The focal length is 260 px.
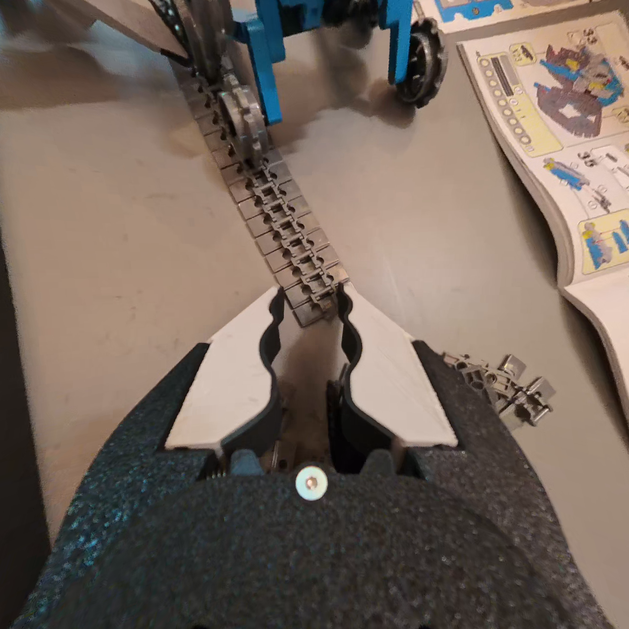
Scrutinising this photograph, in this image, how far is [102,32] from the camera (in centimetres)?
17.2

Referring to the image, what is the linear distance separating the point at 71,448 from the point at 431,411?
6.96 inches

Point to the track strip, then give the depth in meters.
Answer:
(289, 235), 0.161 meters

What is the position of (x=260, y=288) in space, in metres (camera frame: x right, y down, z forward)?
(-0.032, -0.016, 0.156)

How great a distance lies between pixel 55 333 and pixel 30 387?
0.099ft

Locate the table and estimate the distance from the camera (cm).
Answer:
(102, 221), 15.5 cm

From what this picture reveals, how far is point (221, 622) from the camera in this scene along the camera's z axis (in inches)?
1.44

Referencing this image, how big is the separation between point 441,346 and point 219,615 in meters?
0.151

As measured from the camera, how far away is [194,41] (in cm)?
13.9

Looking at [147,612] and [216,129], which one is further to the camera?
[216,129]

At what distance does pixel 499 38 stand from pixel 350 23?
108 millimetres

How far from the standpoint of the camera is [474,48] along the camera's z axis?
0.185 meters

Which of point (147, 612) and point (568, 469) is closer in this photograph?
point (147, 612)

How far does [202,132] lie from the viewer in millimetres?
166

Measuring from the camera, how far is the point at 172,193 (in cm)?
16.1

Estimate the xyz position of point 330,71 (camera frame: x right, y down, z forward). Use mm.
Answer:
(11, -165, 179)

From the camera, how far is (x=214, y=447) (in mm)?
62

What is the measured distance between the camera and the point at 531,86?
0.183m
